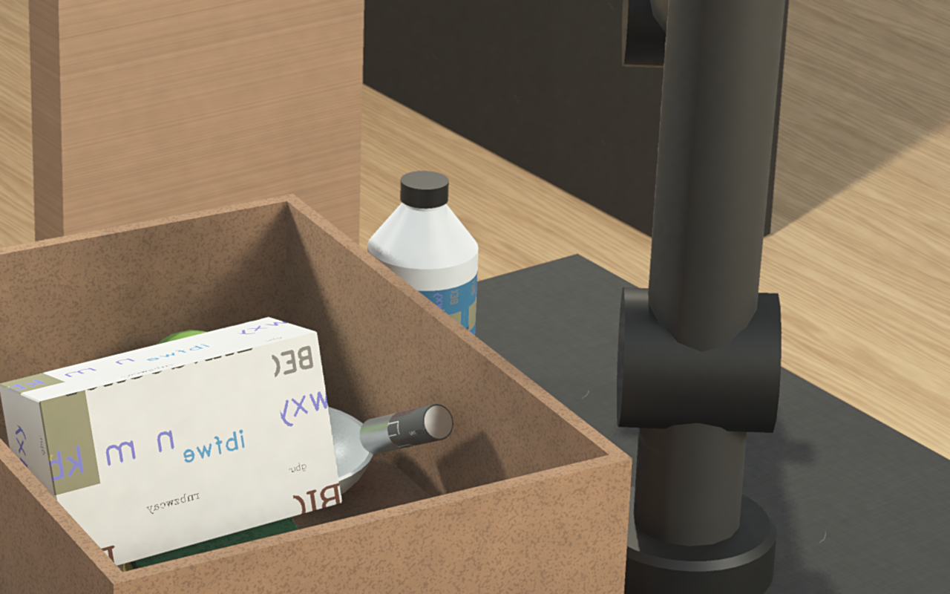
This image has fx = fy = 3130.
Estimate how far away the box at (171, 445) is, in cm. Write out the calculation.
Physical span ≈ 16.8 cm
Opposite edges: (38, 479), (327, 407)
Span in the image = √((327 - 38)² + (479 - 407)²) = 298 px
Distance from the camera = focal length × physical span / span in the image = 3130 × 16.8 / 298 = 176.5 cm
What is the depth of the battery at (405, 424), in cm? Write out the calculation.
Physical span ≈ 2.1 cm
Opposite edges: (402, 411), (410, 446)
Span in the image = √((410 - 402)² + (446 - 411)²) = 36 px
Distance from the camera = focal length × physical span / span in the image = 3130 × 2.1 / 36 = 182.6 cm
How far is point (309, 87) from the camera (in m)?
3.349
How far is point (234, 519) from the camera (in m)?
1.723
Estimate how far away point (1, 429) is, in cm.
192.7
